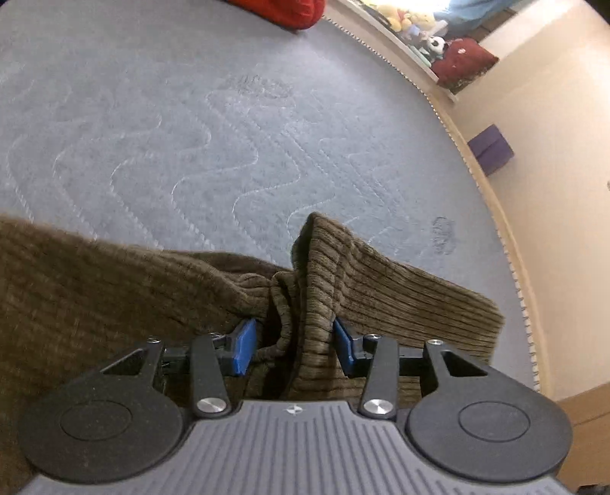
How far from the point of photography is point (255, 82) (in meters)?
0.32

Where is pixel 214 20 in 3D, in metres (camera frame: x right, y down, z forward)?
(-0.146, -0.418, 0.358)

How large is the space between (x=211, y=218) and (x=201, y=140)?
82 mm

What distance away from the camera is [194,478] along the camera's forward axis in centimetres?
3.8

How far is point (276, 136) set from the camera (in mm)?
290

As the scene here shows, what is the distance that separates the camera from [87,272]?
0.11m

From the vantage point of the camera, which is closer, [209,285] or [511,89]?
[209,285]

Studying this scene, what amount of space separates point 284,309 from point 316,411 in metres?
0.08

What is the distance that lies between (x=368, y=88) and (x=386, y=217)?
45.0cm

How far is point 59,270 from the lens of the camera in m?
0.10

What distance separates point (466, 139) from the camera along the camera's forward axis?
4.007 feet

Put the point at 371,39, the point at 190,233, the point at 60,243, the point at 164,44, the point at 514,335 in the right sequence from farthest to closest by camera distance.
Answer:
the point at 371,39 → the point at 514,335 → the point at 164,44 → the point at 190,233 → the point at 60,243

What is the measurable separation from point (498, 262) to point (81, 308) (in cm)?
85.8

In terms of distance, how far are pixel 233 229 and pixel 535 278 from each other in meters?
1.29

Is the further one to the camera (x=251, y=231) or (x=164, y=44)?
(x=164, y=44)

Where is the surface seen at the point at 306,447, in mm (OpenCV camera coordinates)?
(2, 39, 49)

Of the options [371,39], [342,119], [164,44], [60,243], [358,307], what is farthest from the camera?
[371,39]

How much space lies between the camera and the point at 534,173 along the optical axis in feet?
3.11

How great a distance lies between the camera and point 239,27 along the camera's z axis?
392 mm

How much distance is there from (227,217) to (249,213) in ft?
0.07

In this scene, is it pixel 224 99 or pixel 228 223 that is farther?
pixel 224 99

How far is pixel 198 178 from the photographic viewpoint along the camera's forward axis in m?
0.21

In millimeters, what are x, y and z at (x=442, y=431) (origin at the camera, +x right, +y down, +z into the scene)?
(32, 38, 48)
